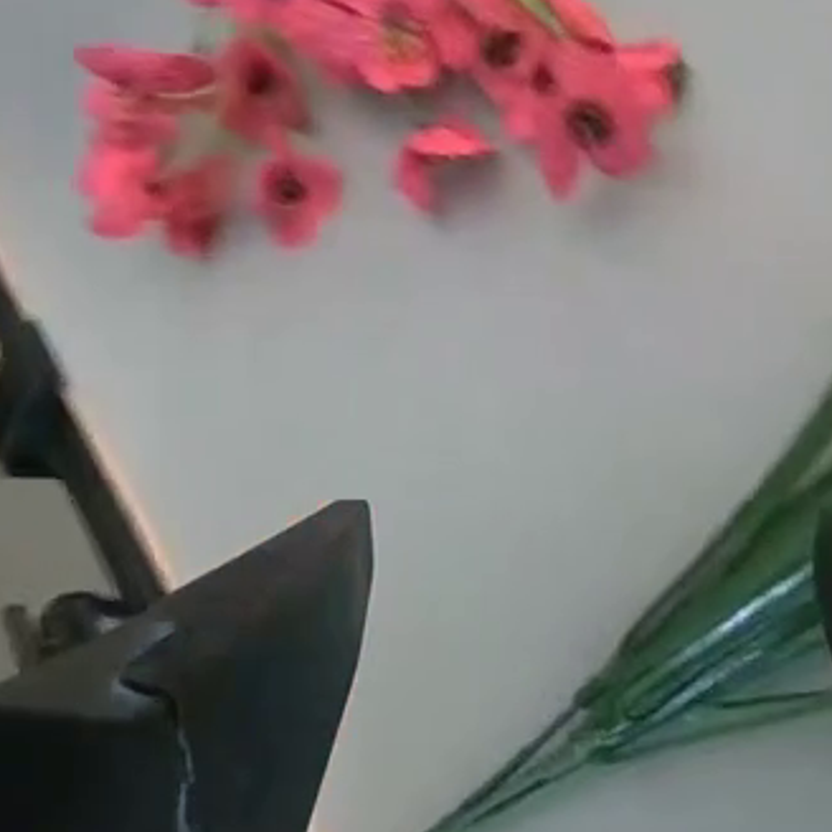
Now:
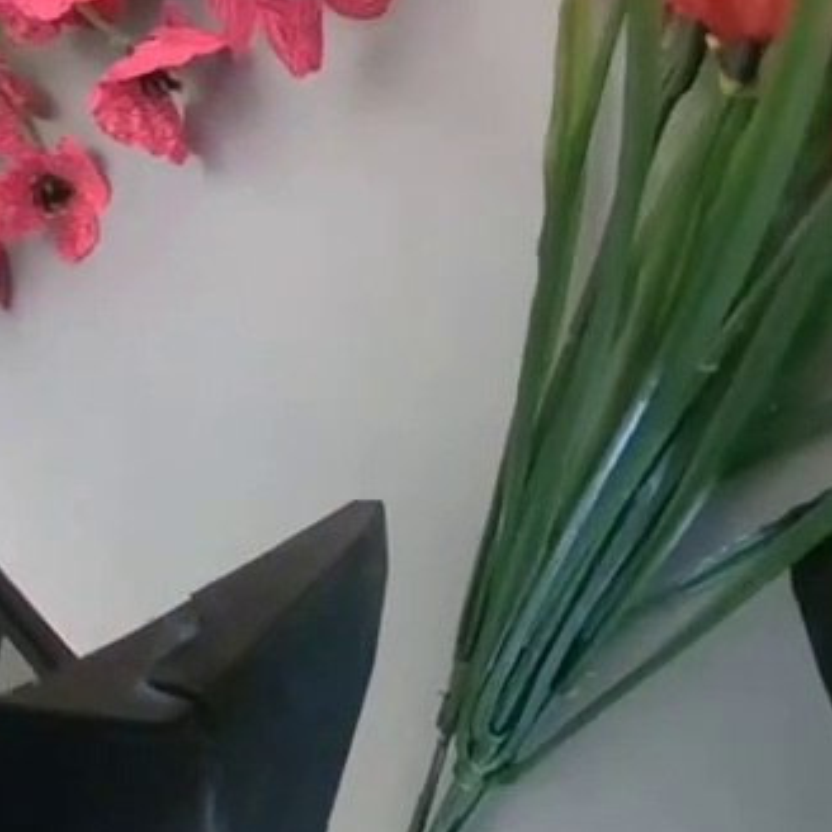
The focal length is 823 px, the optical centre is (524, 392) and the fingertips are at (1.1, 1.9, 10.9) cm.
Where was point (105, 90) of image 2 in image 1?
[405, 151]
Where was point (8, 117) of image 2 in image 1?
[272, 122]
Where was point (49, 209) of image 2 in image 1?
[280, 200]
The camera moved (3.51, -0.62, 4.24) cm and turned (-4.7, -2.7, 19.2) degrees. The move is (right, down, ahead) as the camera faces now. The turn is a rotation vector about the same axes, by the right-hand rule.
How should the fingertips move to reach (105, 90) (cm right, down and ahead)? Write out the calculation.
Match in image 1: (405, 151)
Lens distortion: small
Corrected for the turn = (405, 151) rotated by (4.7, 2.7, -19.2) degrees = (356, 127)
Disparity in x = 356 - 105 = 251 px
Pixels from centre = 356 - 524 = -168 px
Depth = (focal length * move right - pixels from centre * move ahead) / disparity = (823 * 3.51 - (-168) * 4.24) / 251 = (2888.73 - (-712.32)) / 251 = 3601.05 / 251 = 14.3 cm
Right of the camera = (x - centre x) * depth / focal length = (105 - 524) * 14.3 / 823 = -7.3 cm
Down from the camera = (y - centre y) * depth / focal length = (90 - 392) * 14.3 / 823 = -5.2 cm
From the fingertips = (right, down, depth) - fingertips = (-7.3, -5.2, 14.3) - (1.1, 1.9, 10.9) = (-8.4, -7.1, 3.4) cm
If I closed now, would that point be between the fingertips? no
